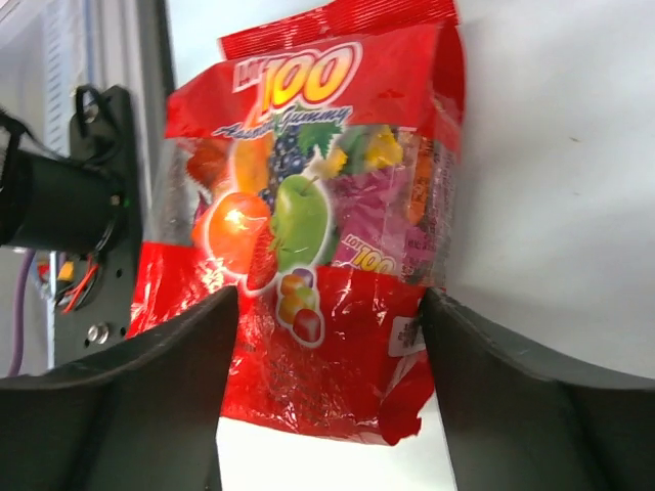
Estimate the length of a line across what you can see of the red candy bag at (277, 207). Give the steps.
True size ≈ 13.5 cm
Opposite edges: (154, 194), (448, 225)
Size in the image = √((448 − 154)² + (225 − 194)²) = 296 px
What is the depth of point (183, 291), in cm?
17.8
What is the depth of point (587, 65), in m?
0.17
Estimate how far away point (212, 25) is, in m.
0.29
